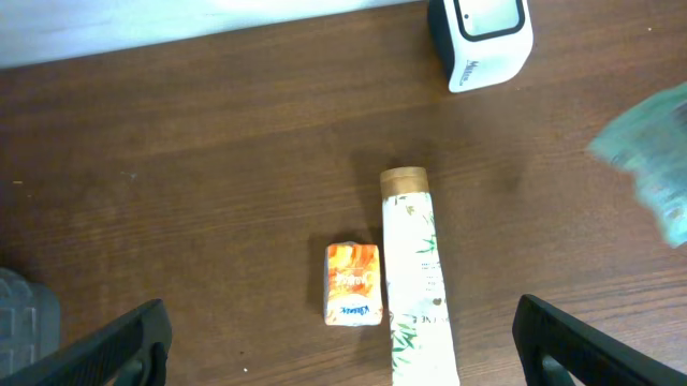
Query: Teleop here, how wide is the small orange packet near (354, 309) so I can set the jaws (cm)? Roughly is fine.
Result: 5 centimeters
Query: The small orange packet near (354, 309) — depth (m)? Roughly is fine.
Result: 0.33 meters
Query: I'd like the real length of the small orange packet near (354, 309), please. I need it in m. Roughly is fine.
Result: 0.08 meters
